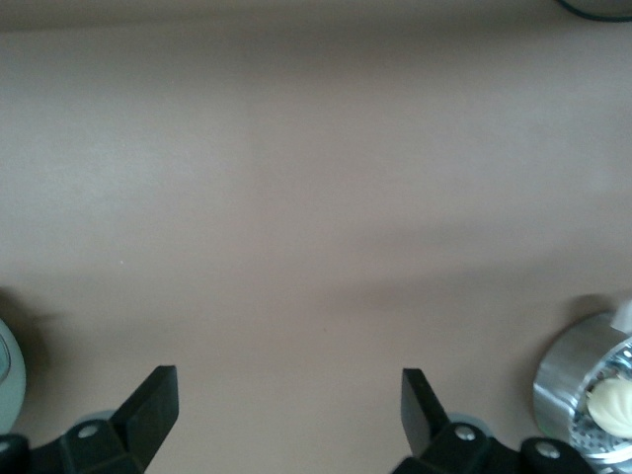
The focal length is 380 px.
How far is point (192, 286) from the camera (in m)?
0.499
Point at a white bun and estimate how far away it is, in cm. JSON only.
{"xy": [612, 404], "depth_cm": 52.6}
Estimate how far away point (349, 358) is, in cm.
52.8
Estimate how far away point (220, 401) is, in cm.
52.3
